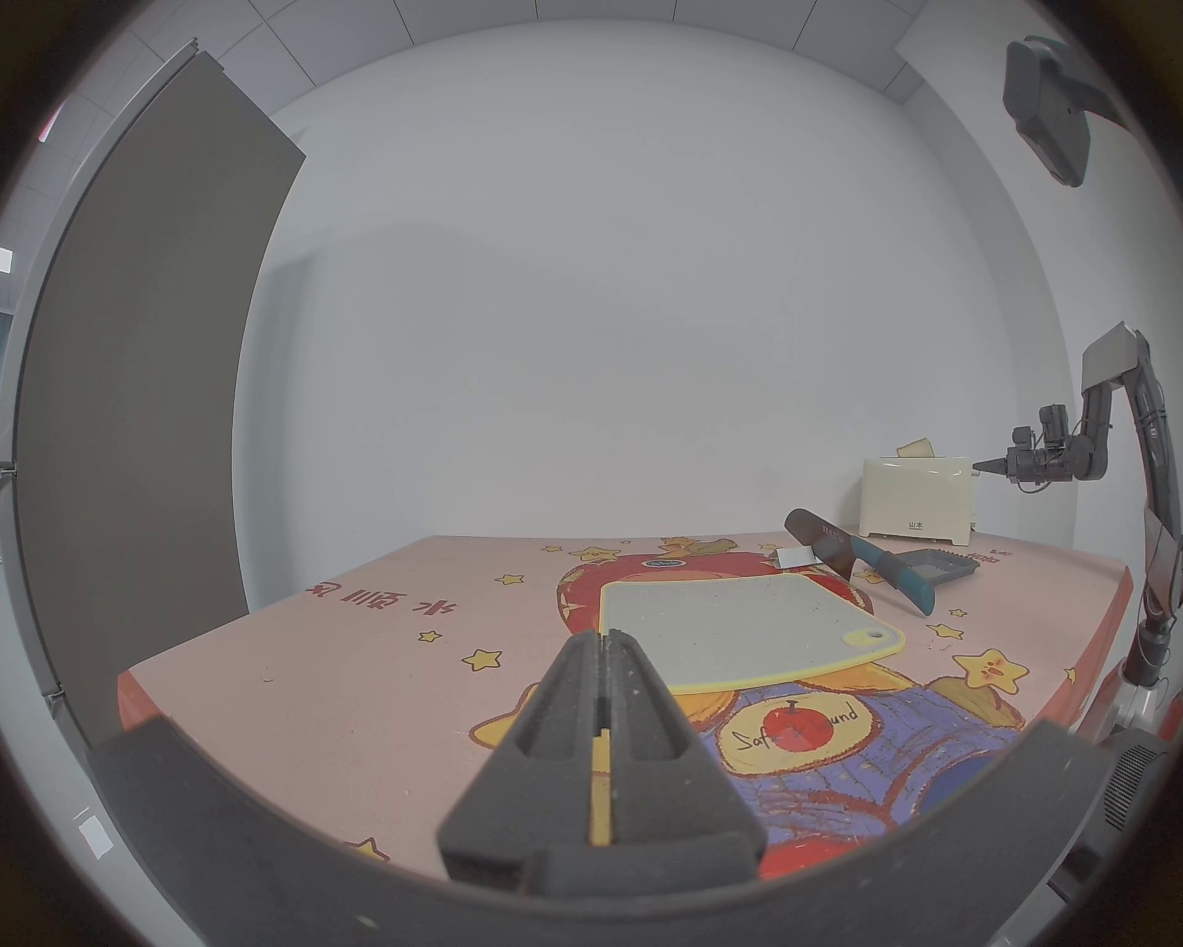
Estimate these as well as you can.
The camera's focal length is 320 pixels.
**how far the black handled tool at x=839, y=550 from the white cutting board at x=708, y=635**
0.233 m.

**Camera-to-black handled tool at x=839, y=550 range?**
0.336 m.

